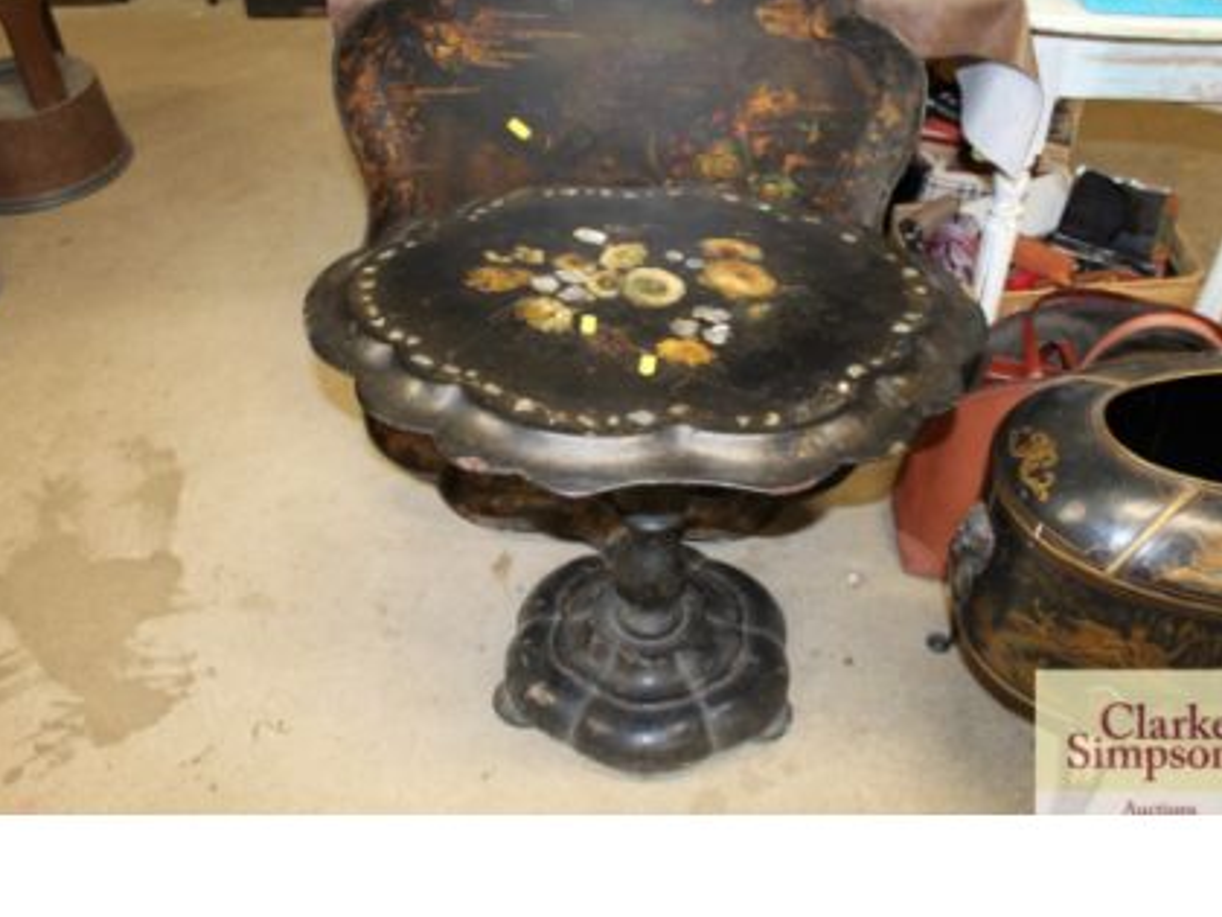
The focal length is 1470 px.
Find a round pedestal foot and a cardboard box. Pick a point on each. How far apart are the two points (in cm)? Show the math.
Round pedestal foot: pixel (650, 665), depth ≈ 168.4 cm
Cardboard box: pixel (1136, 289), depth ≈ 206.3 cm
Offset in the image plane ≈ 82.6 cm
Depth offset = 206.3 − 168.4 = 37.9 cm
Straight-line distance = √(offset in the image plane² + depth offset²) = √(82.6² + 37.9²) = 90.9 cm
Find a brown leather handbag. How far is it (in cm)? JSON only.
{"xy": [1005, 388], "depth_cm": 169.3}
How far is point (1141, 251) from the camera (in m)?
2.186
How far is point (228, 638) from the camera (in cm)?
180.7
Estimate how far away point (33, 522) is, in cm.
197.0
